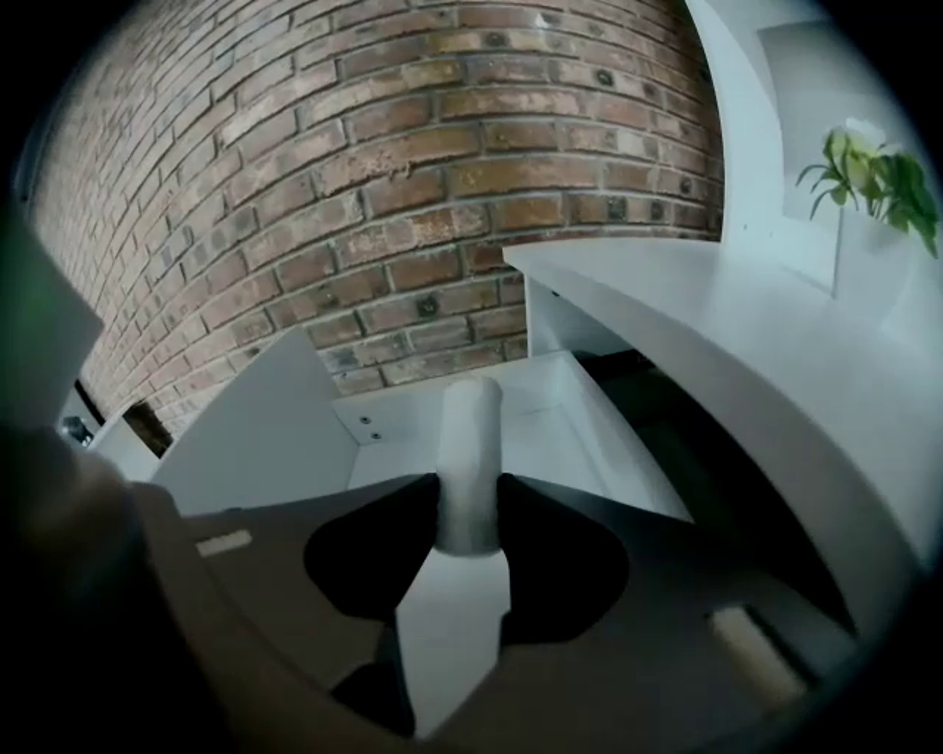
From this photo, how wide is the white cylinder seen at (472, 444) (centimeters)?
3.0cm

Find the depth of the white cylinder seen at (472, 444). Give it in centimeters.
9.8cm

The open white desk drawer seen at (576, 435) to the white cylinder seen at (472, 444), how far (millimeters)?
185mm

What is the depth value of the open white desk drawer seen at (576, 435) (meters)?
0.234m

